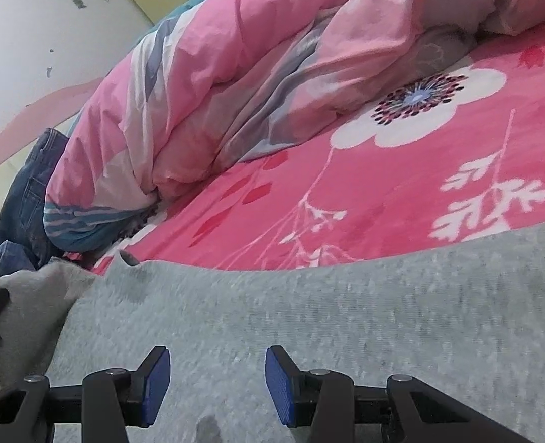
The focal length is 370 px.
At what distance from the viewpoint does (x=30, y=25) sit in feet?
4.670

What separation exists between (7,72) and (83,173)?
120.4cm

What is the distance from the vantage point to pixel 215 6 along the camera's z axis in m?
0.520

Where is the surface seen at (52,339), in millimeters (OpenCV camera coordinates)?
(-226, 119, 327)

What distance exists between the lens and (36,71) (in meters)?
1.395

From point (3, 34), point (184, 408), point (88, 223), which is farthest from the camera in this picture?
point (3, 34)

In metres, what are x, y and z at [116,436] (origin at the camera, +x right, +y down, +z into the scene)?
(-0.029, 0.041, 0.059)

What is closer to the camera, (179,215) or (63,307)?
(63,307)

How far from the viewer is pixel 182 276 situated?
291mm

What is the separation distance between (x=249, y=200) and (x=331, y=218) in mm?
188

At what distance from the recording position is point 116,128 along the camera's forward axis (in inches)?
22.59

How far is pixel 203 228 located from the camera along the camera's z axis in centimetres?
47.1

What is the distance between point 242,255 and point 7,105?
1.486m

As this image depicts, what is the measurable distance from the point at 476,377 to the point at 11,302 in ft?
1.217

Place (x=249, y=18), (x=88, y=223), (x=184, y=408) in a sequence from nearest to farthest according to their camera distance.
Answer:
(x=184, y=408), (x=249, y=18), (x=88, y=223)

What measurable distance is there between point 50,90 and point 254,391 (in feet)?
5.702

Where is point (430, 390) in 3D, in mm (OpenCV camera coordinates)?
(41, 40, 81)

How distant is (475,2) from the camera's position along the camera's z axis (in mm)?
366

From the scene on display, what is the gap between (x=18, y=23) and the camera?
136.4 centimetres

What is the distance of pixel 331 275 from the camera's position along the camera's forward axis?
190 mm

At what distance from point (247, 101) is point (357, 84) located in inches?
7.10

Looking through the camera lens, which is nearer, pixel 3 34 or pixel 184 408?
pixel 184 408

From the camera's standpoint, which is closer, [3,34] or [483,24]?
[483,24]
